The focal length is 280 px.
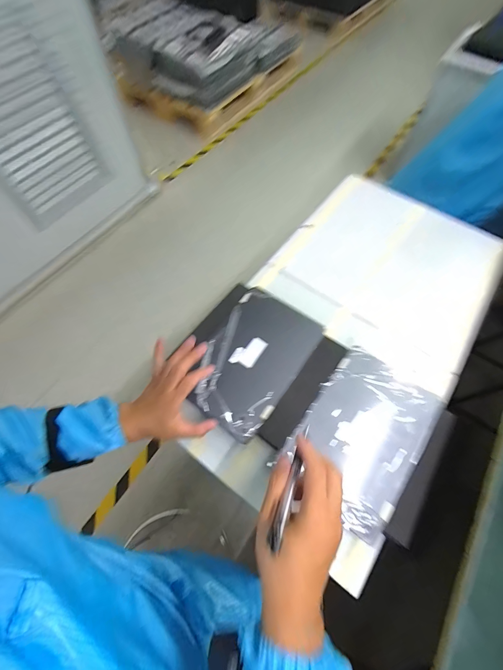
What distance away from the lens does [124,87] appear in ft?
4.612

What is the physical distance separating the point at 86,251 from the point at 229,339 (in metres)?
1.243

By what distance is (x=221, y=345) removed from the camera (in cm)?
49.7

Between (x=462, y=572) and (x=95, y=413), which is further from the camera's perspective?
(x=95, y=413)

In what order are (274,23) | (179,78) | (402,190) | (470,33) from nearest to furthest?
(402,190) < (470,33) < (179,78) < (274,23)

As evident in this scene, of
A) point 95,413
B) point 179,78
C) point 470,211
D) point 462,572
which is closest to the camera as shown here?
point 462,572

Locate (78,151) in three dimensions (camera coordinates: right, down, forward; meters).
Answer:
(-0.707, -0.749, 1.136)

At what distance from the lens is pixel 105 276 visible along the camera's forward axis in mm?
1474

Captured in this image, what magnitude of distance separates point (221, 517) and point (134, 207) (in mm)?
1448

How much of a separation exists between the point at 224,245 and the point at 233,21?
1.125 meters

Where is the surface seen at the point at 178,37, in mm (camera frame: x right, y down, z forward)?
(-376, -1535, 1434)

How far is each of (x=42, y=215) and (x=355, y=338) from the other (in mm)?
1378

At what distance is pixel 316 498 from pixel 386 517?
0.661ft

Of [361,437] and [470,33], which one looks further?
[470,33]

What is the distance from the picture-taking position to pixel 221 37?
1.425 meters

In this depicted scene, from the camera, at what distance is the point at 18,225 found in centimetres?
103.4

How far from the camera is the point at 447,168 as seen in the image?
79.9 cm

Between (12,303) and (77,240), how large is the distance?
1.360ft

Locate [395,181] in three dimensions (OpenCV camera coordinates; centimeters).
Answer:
(51.0, -54.3, 98.5)

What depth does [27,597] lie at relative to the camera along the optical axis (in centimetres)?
19.6

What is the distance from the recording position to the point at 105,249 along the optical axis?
1.420 meters

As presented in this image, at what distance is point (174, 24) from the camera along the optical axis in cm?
145.4
